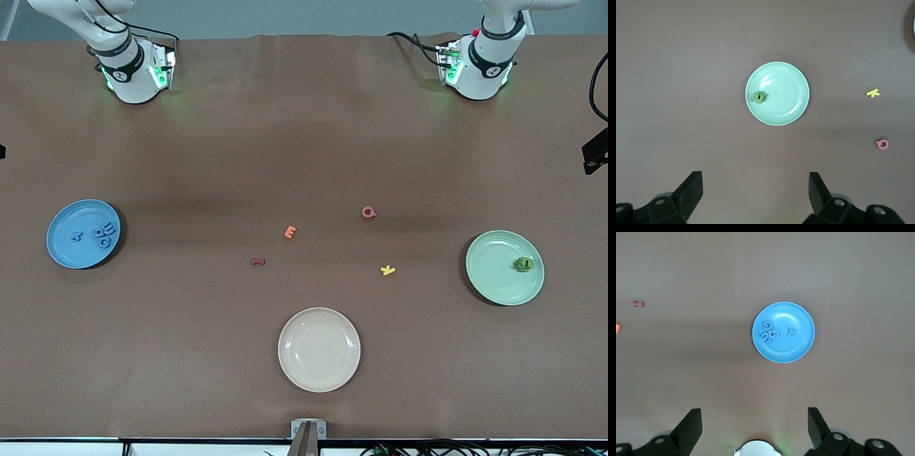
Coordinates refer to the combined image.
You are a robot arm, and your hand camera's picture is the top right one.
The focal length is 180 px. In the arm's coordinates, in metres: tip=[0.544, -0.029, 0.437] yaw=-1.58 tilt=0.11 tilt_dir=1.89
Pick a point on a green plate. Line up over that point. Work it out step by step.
Green plate: pixel (789, 89)
Spot straight below the gripper: (777, 116)
Error right in the image ≈ 0.038 m
Error up in the image ≈ 0.089 m
Image right, in the arm's axes = (cos(yaw), sin(yaw)) = (cos(-1.58), sin(-1.58)) = (-0.009, -1.000)
Image up, in the arm's axes = (-sin(yaw), cos(yaw)) = (1.000, -0.009)
Move = error right · image right + error up · image up = 0.038 · (-0.009, -1.000) + 0.089 · (1.000, -0.009) = (0.089, -0.039) m
Goal = tip + move = (0.544, -0.029) + (0.089, -0.039) = (0.633, -0.068) m
Distance to move = √(0.089² + (-0.039)²) = 0.097 m
Already lined up (within 0.02 m)? 0.097 ≥ 0.02, so no
